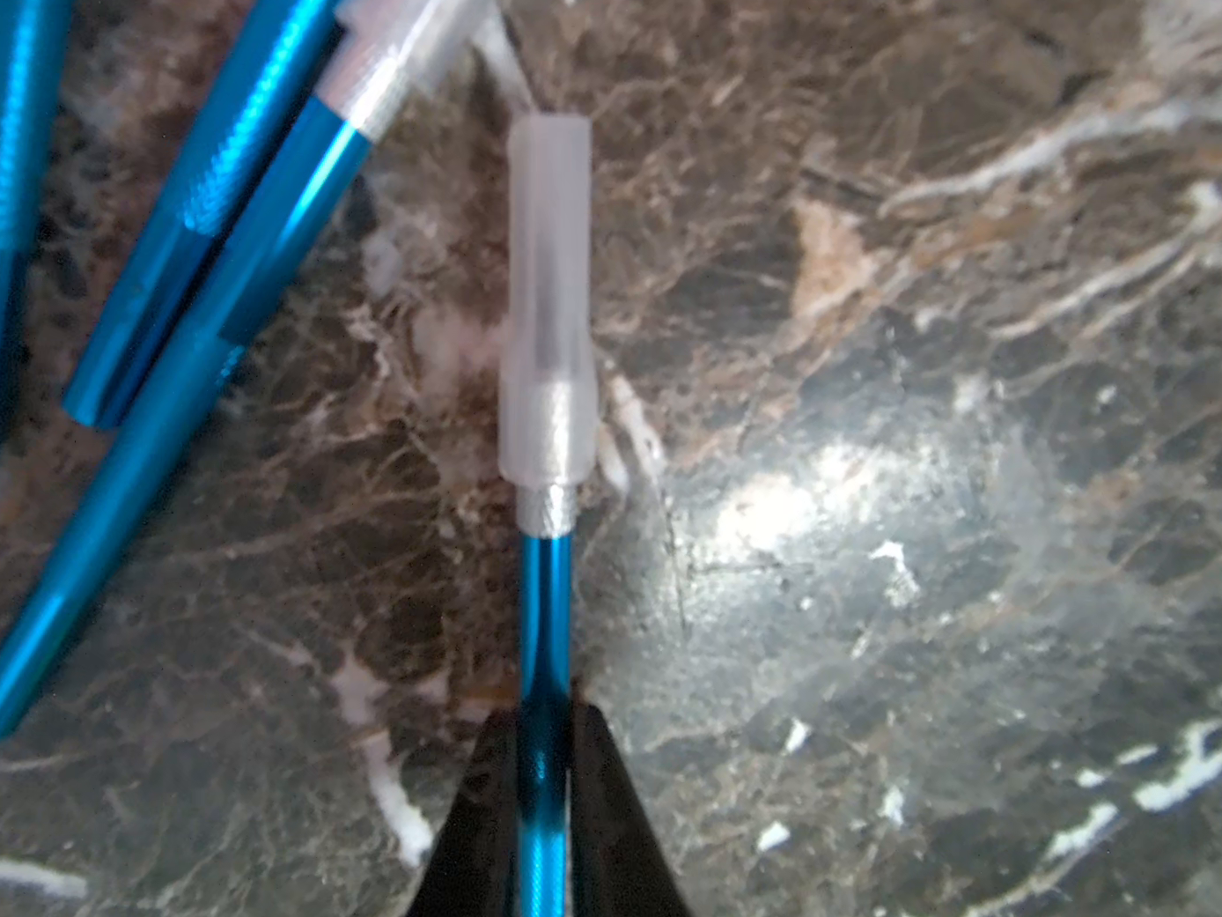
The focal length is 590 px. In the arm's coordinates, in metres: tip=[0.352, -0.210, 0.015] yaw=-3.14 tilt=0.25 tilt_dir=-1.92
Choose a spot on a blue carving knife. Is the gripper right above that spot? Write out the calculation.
Blue carving knife: at (547, 613)
Spot straight below the gripper: (542, 738)
Gap right in the image ≈ 0.000 m
Gap up in the image ≈ 0.025 m
Image right, in the arm's axes = (cos(yaw), sin(yaw)) = (cos(-3.14), sin(-3.14)) = (-1.000, -0.002)
Image up, in the arm's axes = (-sin(yaw), cos(yaw)) = (0.002, -1.000)
Move = gap right * image right + gap up * image up = 0.000 * (-1.000, -0.002) + 0.025 * (0.002, -1.000) = (0.000, -0.025) m
New position = tip + move = (0.352, -0.210) + (0.000, -0.025) = (0.352, -0.235) m
Length of the move = sqrt(0.000^2 + (-0.025)^2) = 0.025 m
Lined up (within 0.02 m)? 0.025 >= 0.02, so no
